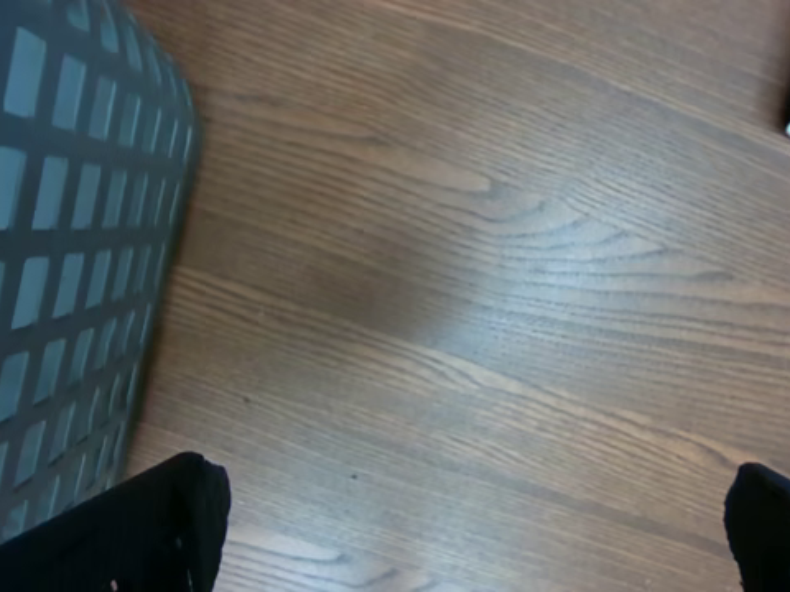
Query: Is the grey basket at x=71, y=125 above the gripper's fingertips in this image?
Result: yes
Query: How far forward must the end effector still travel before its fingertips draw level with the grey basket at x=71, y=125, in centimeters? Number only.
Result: 12.4
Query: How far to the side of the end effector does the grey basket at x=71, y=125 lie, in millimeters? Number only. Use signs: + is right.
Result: -141
